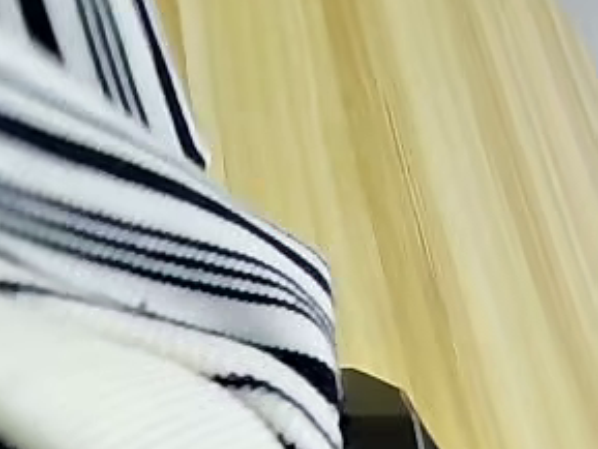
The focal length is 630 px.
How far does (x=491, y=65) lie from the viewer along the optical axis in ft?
1.555

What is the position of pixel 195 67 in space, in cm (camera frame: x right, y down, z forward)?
(-3.0, -4.4, 19.7)

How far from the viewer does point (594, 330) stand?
39.2 cm

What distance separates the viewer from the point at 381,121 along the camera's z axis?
0.285m

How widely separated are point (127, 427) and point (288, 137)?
6.74 inches

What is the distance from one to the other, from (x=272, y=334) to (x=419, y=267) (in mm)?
174

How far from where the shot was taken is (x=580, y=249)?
452mm

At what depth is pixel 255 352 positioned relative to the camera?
7.4cm

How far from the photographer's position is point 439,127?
0.336 meters

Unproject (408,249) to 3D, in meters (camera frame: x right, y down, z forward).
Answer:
(0.044, 0.010, 0.250)

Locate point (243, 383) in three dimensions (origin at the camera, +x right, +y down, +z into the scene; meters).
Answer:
(-0.006, 0.018, 0.068)

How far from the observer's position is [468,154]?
35.2 cm

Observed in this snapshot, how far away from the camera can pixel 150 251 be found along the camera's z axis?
86mm

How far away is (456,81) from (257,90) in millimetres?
207

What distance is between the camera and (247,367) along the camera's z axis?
0.070 m

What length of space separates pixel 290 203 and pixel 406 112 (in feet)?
0.427

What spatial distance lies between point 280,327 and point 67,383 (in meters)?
0.032
